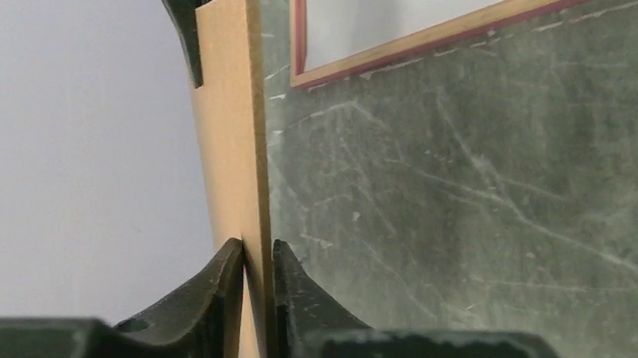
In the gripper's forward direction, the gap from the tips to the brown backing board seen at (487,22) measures 27.3 cm.
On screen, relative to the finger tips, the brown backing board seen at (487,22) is higher.
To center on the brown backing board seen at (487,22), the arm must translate right.
